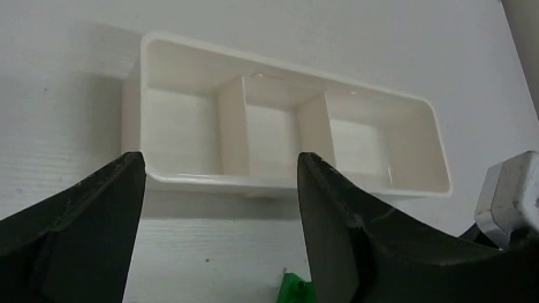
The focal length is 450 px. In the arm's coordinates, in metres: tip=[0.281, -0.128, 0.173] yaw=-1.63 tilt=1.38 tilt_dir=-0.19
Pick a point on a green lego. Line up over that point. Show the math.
Green lego: at (296, 301)
Where the gripper would land: (86, 240)
Error right in the image ≈ 0.159 m
Error up in the image ≈ -0.032 m
Image right, in the arm's axes = (cos(yaw), sin(yaw)) = (cos(-1.63), sin(-1.63)) = (-0.059, -0.998)
Image up, in the arm's axes = (-sin(yaw), cos(yaw)) = (0.998, -0.059)
Move = error right · image right + error up · image up = 0.159 · (-0.059, -0.998) + (-0.032) · (0.998, -0.059) = (-0.041, -0.157) m
New position = tip + move = (0.281, -0.128) + (-0.041, -0.157) = (0.240, -0.285) m
Distance to move = √((-0.041)² + (-0.157)²) = 0.162 m
Already lined up (within 0.02 m)? 0.162 ≥ 0.02, so no
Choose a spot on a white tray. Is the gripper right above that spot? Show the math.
White tray: at (220, 118)
Where the gripper would land: (86, 240)
Error right in the image ≈ 0.089 m
Error up in the image ≈ 0.102 m
Image right, in the arm's axes = (cos(yaw), sin(yaw)) = (cos(-1.63), sin(-1.63)) = (-0.059, -0.998)
Image up, in the arm's axes = (-sin(yaw), cos(yaw)) = (0.998, -0.059)
Move = error right · image right + error up · image up = 0.089 · (-0.059, -0.998) + 0.102 · (0.998, -0.059) = (0.097, -0.095) m
New position = tip + move = (0.281, -0.128) + (0.097, -0.095) = (0.378, -0.223) m
Distance to move = √(0.097² + (-0.095)²) = 0.136 m
Lined up (within 0.02 m)? 0.136 ≥ 0.02, so no
